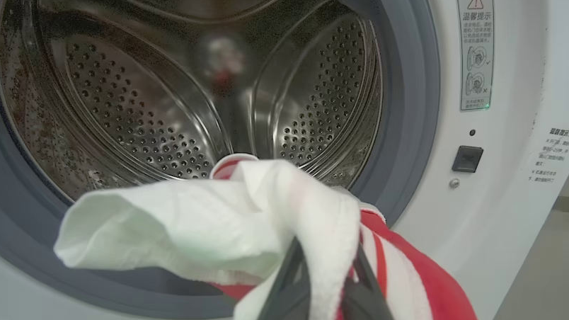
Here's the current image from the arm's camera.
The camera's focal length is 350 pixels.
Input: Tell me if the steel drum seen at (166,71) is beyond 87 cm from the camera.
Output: No
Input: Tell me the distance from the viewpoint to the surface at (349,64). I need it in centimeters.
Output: Depth: 56.6 cm.
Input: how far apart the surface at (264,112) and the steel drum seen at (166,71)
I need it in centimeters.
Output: 16.2 cm or so.
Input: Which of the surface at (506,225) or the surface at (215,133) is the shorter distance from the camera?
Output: The closer one is the surface at (506,225).
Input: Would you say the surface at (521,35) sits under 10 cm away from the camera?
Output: No
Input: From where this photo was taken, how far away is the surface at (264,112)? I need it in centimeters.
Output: 61.6 cm from the camera.
